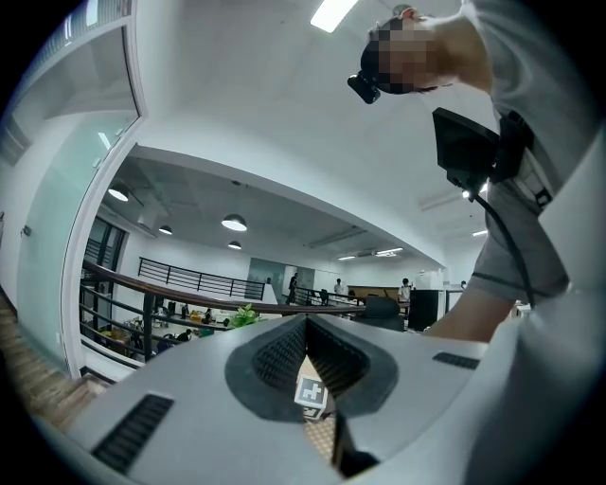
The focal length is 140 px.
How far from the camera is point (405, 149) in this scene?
7.048 ft

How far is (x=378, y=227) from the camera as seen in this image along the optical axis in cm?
204.4

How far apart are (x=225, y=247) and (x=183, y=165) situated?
559.5cm

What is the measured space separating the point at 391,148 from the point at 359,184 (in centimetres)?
127.4

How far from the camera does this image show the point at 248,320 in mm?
728

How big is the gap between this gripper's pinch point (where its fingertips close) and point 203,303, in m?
1.24

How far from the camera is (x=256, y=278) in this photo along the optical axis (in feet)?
21.15

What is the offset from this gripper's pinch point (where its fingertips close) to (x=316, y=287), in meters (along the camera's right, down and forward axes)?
(0.642, 2.094, 6.546)

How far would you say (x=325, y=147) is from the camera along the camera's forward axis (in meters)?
1.90

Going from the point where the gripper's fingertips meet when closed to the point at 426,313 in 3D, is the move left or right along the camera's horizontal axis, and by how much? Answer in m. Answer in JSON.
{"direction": "right", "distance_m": 1.368}

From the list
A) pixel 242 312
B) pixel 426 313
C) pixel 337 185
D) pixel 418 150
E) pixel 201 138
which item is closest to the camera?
pixel 242 312

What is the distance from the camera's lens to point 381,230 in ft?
6.95

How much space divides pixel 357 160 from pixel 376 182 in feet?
1.76

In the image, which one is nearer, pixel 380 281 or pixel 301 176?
pixel 301 176

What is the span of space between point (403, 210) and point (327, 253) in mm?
5110

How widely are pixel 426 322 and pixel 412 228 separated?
2280 mm

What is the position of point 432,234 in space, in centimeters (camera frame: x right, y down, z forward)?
(404.8, -26.5, 358.0)

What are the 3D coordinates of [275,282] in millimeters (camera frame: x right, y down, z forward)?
(-1377, 1960, 6780)

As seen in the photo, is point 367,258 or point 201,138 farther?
point 367,258

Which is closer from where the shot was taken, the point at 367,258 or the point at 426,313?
the point at 426,313

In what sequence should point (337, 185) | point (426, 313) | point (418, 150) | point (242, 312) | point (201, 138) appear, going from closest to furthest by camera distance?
point (242, 312) < point (201, 138) < point (426, 313) < point (337, 185) < point (418, 150)

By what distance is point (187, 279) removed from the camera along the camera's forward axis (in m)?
5.14

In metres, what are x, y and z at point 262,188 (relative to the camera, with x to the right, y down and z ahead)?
(-0.432, -0.588, 1.441)

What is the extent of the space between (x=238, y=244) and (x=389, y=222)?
17.351 ft

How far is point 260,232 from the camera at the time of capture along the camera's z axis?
6.56 metres

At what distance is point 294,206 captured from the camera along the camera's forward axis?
4.50 metres

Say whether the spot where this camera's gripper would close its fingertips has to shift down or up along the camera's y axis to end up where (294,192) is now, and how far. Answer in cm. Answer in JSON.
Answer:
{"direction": "up", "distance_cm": 59.5}
